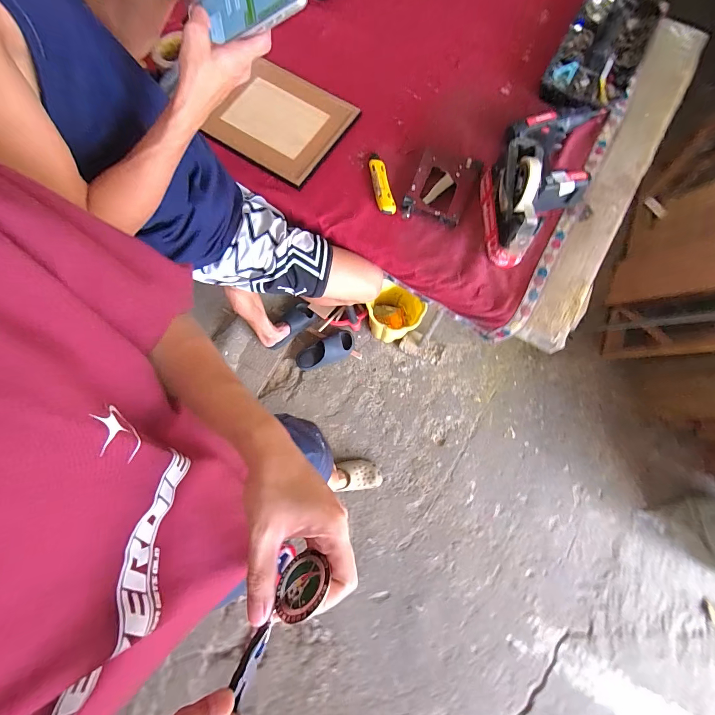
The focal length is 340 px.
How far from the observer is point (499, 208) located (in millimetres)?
633

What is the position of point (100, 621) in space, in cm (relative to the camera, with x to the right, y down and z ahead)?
(-17.1, 17.6, 22.4)

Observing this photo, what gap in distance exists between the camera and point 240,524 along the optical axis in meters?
0.399

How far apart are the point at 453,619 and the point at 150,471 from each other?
1332 millimetres

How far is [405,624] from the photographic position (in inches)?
46.58

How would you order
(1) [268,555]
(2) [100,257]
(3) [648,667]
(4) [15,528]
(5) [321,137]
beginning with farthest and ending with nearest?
(3) [648,667] → (5) [321,137] → (1) [268,555] → (2) [100,257] → (4) [15,528]

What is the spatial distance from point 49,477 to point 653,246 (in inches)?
79.34

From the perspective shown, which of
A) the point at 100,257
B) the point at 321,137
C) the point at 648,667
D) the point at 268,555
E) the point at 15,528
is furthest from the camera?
the point at 648,667

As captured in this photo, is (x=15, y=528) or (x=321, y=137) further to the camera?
(x=321, y=137)

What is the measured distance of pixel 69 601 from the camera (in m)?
0.204

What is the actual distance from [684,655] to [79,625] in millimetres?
1762

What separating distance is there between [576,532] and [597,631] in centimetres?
30.7

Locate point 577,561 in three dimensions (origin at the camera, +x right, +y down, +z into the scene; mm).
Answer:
(795, 736, 1213)

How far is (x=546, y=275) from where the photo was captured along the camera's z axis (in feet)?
2.176

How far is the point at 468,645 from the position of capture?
45.59 inches

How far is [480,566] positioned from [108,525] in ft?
4.334

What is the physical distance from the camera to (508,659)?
1143 millimetres

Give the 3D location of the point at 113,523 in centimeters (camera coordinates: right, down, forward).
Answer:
(-17.0, 11.6, 23.5)

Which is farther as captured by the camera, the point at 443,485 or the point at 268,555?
the point at 443,485

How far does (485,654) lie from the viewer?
1.153 meters

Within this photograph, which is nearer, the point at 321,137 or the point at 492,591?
the point at 321,137

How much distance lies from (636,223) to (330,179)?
1587mm

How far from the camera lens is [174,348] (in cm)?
32.1
